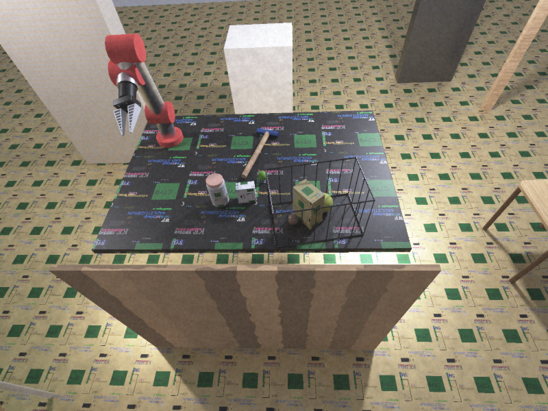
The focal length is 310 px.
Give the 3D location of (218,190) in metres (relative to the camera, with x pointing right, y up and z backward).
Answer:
(-0.214, 0.057, -1.190)

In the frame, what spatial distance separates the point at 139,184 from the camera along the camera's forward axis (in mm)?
1377

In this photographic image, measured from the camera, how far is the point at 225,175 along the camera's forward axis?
4.550ft

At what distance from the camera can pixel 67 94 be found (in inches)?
85.22

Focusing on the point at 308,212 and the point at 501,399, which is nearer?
the point at 308,212

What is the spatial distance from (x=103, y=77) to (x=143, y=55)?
1146 mm

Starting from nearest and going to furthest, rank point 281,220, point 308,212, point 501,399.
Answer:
point 308,212 → point 281,220 → point 501,399

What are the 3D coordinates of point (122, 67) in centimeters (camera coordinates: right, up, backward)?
(-56.1, 51.3, -115.1)

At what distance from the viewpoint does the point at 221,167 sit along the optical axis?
141.7 centimetres

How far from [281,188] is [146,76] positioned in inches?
27.42

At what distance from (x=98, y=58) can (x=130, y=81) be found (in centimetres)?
108.6

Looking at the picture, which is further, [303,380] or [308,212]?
[303,380]

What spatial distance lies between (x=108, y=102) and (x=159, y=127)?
3.470ft

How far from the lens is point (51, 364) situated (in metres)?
1.718

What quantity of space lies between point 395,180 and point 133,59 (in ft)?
6.478

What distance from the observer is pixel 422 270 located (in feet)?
3.028

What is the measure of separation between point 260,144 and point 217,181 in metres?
0.379

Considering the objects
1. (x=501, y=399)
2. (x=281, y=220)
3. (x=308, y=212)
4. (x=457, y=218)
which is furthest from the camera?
(x=457, y=218)

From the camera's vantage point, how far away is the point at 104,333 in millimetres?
1806

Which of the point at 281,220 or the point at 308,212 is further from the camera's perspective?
the point at 281,220

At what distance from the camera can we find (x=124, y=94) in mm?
1134

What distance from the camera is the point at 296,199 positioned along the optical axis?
1.141 m

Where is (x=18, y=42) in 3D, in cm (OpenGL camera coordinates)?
(-156.1, 99.3, -189.1)
